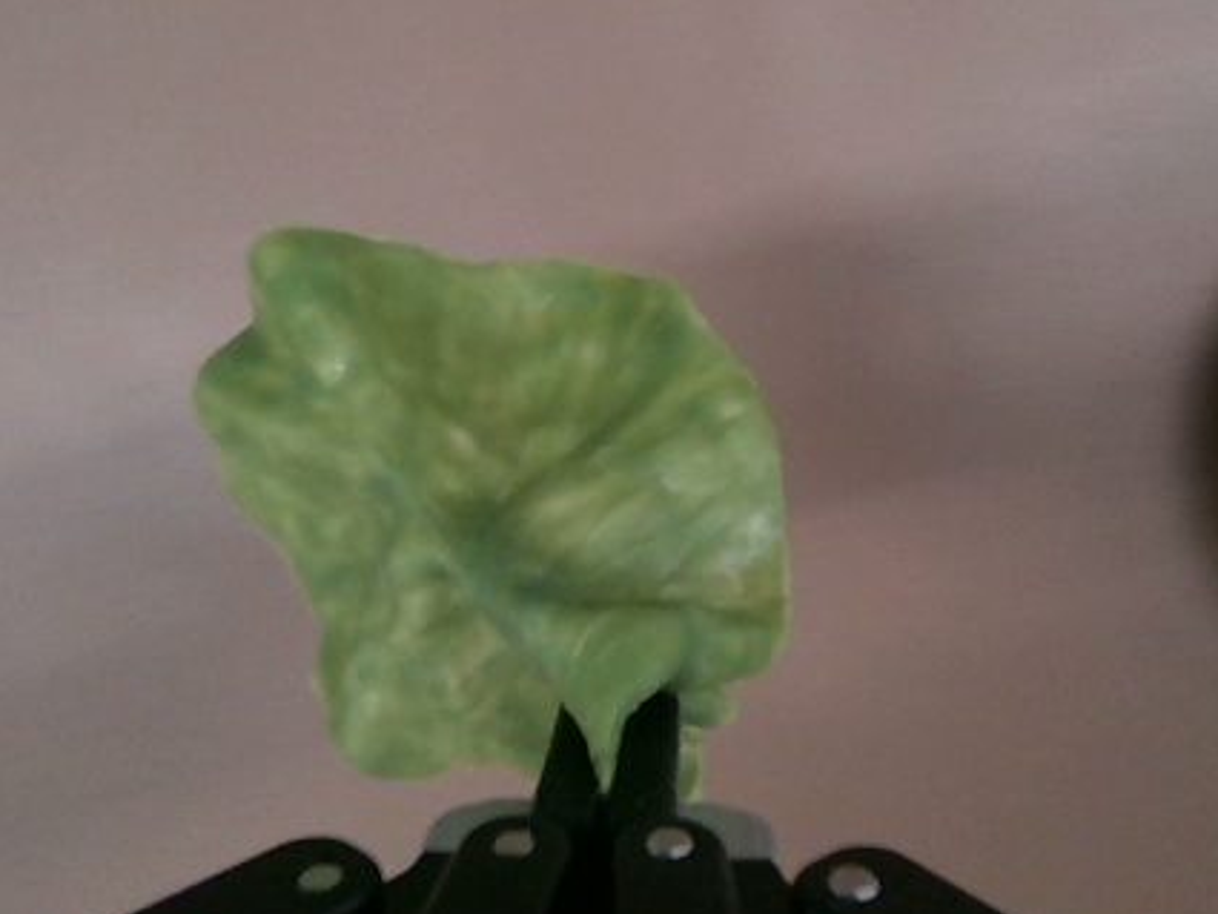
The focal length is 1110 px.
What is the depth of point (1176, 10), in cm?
36.4
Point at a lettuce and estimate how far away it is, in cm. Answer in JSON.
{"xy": [514, 491], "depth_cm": 15.6}
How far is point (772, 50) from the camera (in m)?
0.360
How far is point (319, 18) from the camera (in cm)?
35.4
